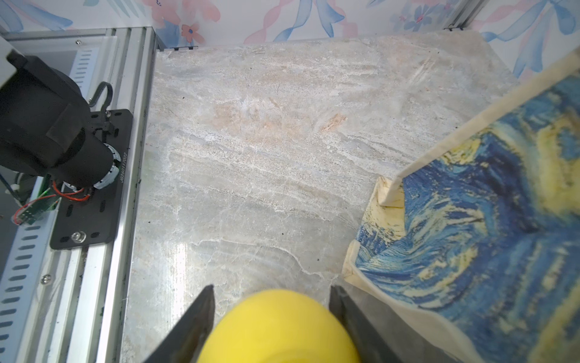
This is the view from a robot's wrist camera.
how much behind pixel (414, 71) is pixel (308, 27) roughly 3.0 in
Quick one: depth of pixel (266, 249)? roughly 10.3 in
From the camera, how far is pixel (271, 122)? roughly 13.5 in
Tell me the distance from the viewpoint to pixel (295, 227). roughly 10.8 in
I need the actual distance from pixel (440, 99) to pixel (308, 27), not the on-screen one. roughly 12.6 in
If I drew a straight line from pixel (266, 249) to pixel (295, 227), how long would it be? roughly 1.8 in
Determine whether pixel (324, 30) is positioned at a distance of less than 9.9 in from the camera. no
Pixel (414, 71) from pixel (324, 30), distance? roughly 9.0 in
